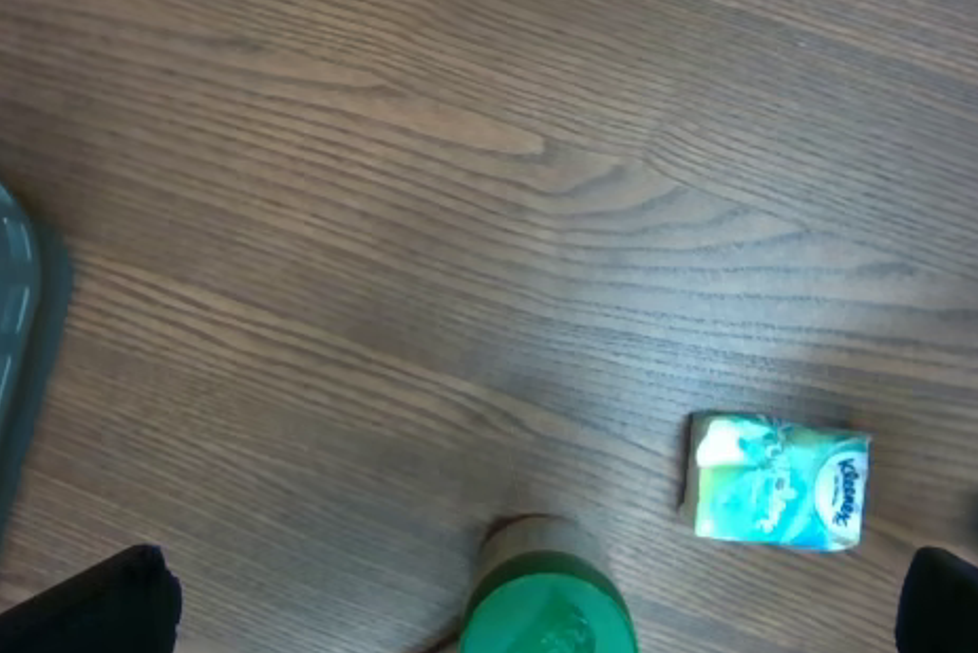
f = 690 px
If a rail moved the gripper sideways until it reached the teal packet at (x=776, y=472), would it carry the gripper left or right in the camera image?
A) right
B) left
A

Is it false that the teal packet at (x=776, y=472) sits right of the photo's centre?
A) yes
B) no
B

